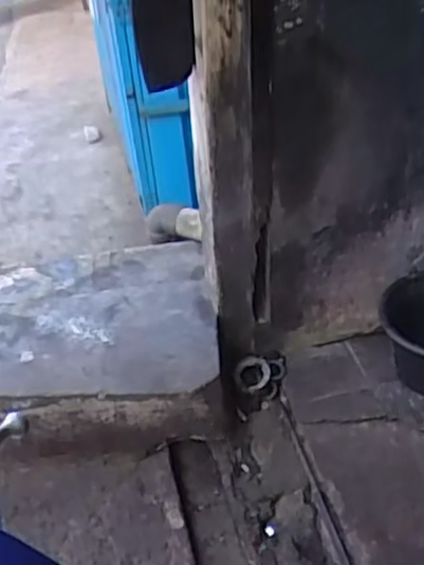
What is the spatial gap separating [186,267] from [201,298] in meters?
0.14

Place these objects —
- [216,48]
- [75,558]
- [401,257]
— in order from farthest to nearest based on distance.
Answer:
[401,257] → [75,558] → [216,48]

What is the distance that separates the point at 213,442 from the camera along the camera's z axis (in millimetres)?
1571

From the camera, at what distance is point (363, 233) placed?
155.2 centimetres

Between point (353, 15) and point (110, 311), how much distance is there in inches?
30.85

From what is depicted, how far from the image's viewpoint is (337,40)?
1.30 m

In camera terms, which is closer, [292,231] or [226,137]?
[226,137]

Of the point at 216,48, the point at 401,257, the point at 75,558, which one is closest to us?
the point at 216,48

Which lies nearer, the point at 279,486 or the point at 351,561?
the point at 351,561

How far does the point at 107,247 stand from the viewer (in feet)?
8.52

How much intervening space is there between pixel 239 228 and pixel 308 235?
0.15m

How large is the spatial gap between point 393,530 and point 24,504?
0.77 m

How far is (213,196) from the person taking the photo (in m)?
1.43

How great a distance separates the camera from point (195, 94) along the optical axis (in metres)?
1.35

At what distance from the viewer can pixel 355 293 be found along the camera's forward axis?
1.65 m

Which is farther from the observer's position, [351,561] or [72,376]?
[72,376]

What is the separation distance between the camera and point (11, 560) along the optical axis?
0.32 meters

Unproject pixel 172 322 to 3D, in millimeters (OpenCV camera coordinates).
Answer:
(-87, 90, 1599)

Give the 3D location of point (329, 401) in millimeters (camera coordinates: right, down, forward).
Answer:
(262, 266, 1591)

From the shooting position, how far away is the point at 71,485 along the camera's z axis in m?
1.52

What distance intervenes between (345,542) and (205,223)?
2.300 ft

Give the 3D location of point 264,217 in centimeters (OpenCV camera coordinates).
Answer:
(10.6, -12.7, 146.2)

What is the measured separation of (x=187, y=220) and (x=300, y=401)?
1.725ft
